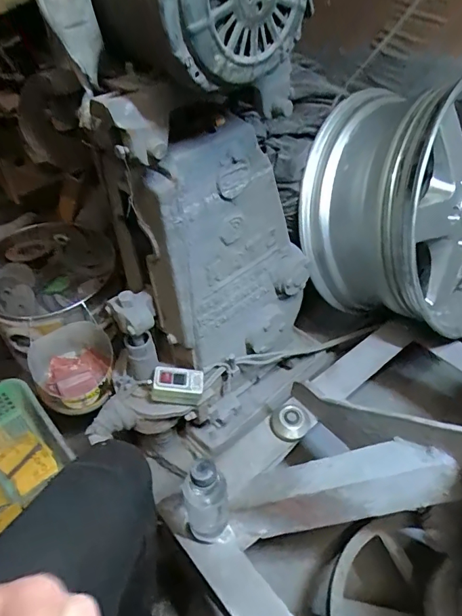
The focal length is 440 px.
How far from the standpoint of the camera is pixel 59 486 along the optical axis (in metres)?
0.500

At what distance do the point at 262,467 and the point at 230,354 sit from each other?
0.197 m

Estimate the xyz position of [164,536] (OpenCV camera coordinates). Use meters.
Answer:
(-0.120, 0.413, 0.796)

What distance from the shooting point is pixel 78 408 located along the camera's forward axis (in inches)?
31.29

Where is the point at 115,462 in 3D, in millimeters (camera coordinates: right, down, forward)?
(-135, 181, 516)

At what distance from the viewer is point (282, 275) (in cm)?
79.5

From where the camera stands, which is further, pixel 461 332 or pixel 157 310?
pixel 461 332

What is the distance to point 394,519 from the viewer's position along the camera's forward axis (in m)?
0.710

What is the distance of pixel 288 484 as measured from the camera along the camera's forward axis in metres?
0.629

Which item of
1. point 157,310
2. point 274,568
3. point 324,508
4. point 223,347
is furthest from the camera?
point 274,568

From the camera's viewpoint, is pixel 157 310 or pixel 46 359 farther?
pixel 46 359

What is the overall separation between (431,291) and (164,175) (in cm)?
53.4

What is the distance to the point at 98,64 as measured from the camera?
43.5cm

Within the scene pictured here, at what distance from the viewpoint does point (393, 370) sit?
3.661 feet

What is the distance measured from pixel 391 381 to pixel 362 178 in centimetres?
60.6

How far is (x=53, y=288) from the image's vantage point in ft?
2.973

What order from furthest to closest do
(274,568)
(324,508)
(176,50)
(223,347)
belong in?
(274,568), (223,347), (324,508), (176,50)

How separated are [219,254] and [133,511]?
1.174 feet

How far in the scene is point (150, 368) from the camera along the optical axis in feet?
2.366

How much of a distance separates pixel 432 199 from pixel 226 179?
36.1 centimetres

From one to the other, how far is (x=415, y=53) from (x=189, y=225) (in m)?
0.701

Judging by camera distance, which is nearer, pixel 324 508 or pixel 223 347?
pixel 324 508

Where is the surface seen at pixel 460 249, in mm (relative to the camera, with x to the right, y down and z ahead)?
(417, -107, 798)
